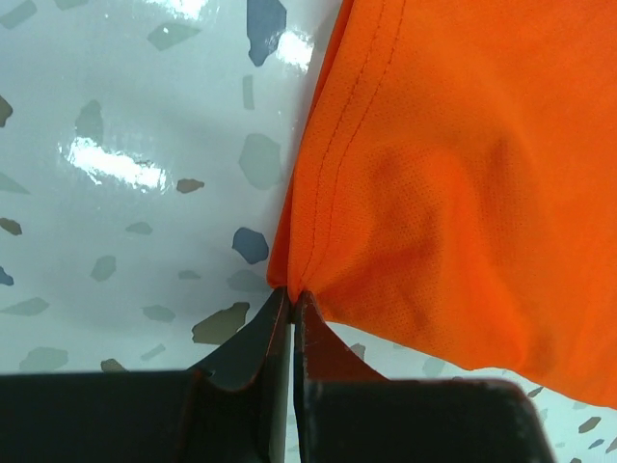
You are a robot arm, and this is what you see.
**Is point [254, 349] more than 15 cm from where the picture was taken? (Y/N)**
N

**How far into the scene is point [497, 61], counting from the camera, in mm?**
approx. 131 mm

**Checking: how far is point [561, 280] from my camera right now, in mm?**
approx. 175 mm

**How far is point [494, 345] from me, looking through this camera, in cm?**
approx. 17.7 cm

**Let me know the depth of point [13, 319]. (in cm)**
approx. 13.1 cm

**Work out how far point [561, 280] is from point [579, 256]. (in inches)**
approx. 0.6 in

